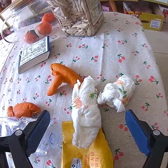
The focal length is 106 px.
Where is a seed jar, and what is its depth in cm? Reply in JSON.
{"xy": [78, 6], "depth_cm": 15.1}
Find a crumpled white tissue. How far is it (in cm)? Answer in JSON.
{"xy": [85, 113], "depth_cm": 11.9}
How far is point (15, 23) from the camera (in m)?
0.198
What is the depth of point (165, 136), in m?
0.060
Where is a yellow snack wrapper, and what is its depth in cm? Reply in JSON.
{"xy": [86, 165], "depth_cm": 10.3}
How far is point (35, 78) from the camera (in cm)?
20.0
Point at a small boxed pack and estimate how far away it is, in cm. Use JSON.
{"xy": [33, 55], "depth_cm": 20.3}
